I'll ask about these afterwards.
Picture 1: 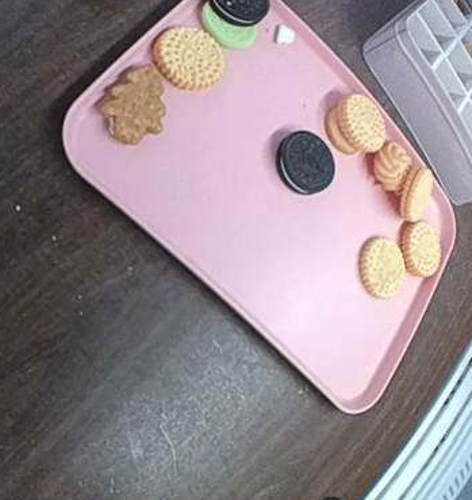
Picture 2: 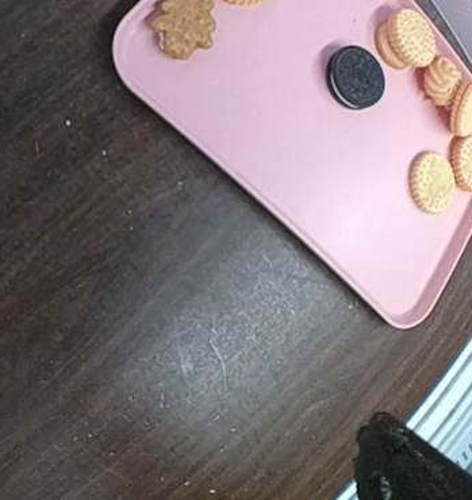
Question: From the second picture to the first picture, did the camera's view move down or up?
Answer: Up.

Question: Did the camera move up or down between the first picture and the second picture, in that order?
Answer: Down.

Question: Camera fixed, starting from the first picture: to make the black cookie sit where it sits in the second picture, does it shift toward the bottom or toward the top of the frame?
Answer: Toward the top.

